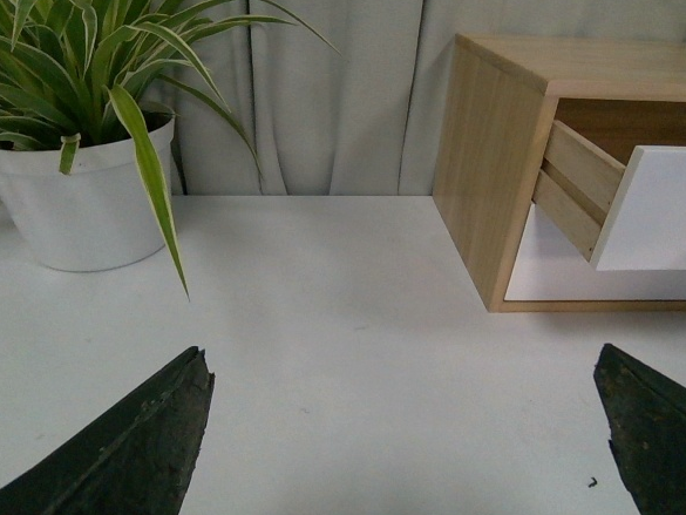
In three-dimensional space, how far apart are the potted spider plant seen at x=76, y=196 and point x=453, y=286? ~36.2 cm
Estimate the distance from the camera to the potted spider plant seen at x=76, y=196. ~41.6 cm
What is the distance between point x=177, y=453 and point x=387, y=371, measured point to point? ~30.1 cm
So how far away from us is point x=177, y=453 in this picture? ~8.3 cm
